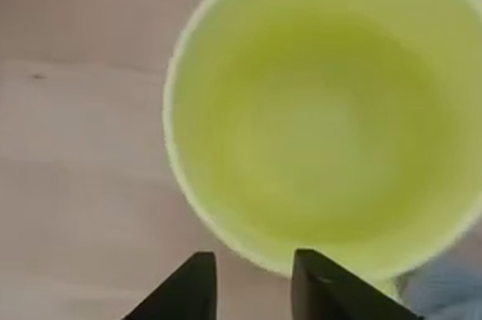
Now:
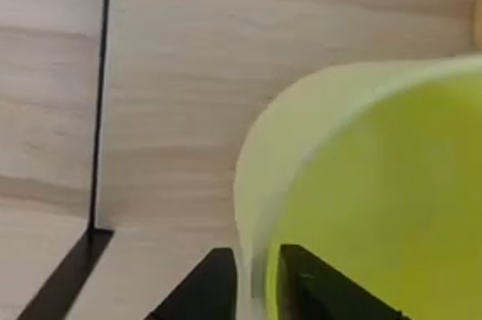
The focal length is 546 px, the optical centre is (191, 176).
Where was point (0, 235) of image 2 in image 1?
out of view
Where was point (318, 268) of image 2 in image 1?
on the gripper
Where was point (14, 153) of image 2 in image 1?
out of view
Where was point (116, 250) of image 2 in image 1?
out of view
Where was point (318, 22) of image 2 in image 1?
out of view
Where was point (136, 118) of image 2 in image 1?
out of view
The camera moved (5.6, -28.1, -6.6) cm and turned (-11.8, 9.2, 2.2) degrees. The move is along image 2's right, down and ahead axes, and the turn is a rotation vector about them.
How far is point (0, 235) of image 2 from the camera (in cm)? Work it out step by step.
Match in image 1: out of view, so can't triangulate
Depth: about 22.8 cm
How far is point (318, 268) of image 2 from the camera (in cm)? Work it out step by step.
Match in image 1: it moves with the camera, so can't triangulate
Depth: about 8.9 cm
